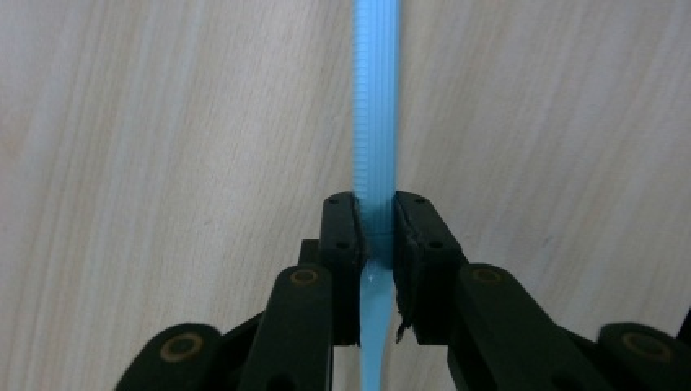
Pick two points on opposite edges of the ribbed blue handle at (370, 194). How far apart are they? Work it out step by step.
Actual span: about 1.0 cm
Edge pixels: (354, 194), (393, 195)
Span in the image = sqrt((393 - 354)^2 + (195 - 194)^2) = 39 px
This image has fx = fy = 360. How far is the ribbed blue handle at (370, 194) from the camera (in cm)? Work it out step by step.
Distance from the camera = focal length * actual span / span in the image = 360 * 1.0 / 39 = 9.2 cm
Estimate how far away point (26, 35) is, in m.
0.113
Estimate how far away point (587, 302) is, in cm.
12.7
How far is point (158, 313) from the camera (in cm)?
12.7
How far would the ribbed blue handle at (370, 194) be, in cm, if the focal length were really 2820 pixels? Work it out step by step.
Distance from the camera = focal length * actual span / span in the image = 2820 * 1.0 / 39 = 72.3 cm
